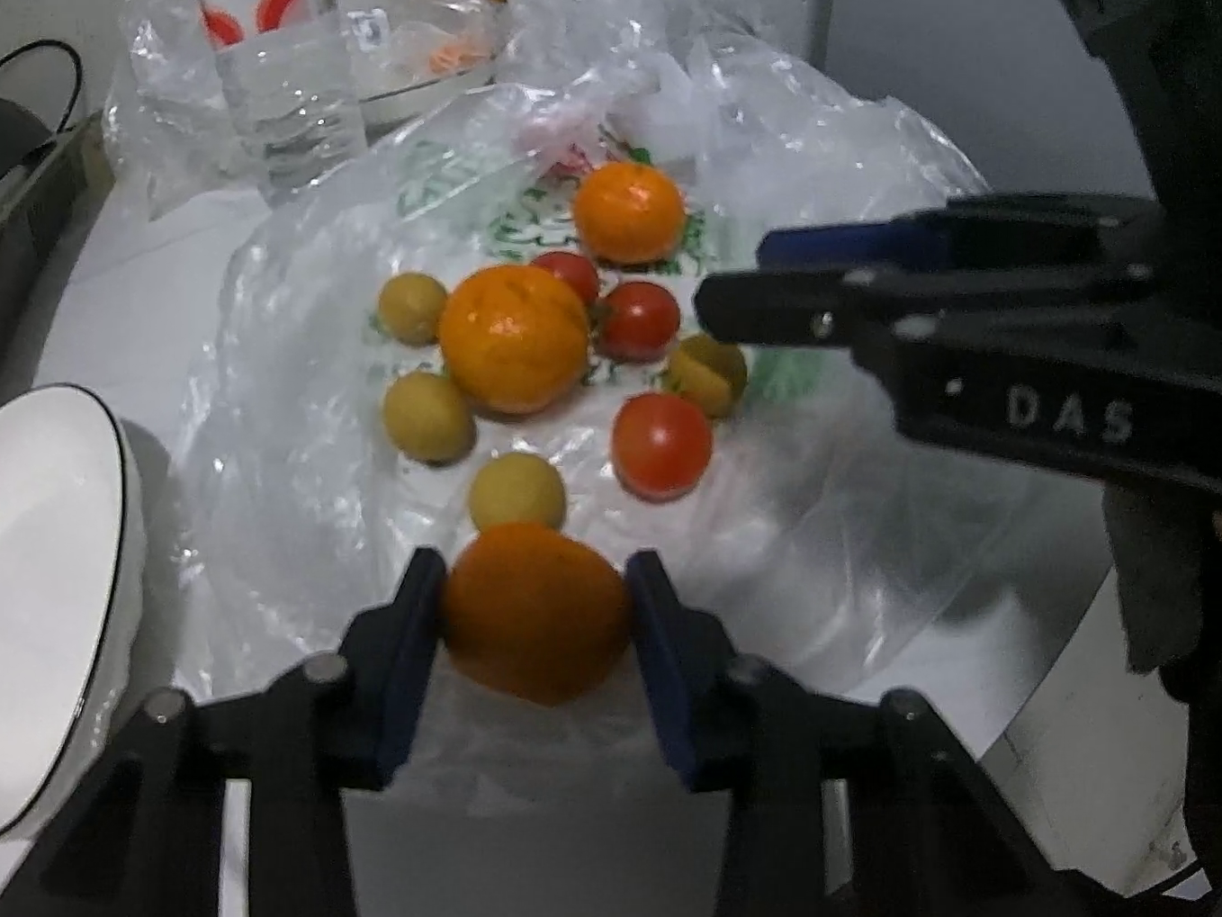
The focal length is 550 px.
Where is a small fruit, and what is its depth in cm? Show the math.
Pixel: (427, 421)
Edges: (409, 373), (444, 463)
Size in the image = √((444 - 409)² + (463 - 373)²) = 97 px
Actual size ≈ 2.7 cm
Distance from the camera = focal length × actual size / size in the image = 550 × 2.7 / 97 = 15.3 cm
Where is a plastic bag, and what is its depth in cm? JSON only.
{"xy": [412, 23], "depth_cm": 29.6}
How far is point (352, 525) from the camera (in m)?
0.14
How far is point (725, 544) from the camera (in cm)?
13.9
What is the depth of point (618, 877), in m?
0.09
